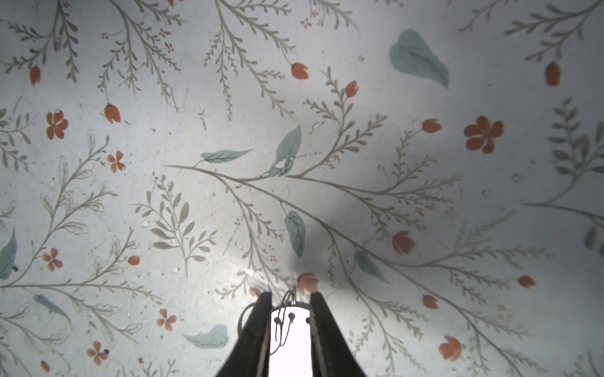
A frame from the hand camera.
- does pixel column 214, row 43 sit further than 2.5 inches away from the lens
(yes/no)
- Yes
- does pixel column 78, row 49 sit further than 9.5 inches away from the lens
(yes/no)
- No
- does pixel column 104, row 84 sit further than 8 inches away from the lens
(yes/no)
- No
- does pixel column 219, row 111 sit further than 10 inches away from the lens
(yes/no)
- No
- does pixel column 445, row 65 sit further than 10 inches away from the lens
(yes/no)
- No
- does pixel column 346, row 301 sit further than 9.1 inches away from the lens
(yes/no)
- No
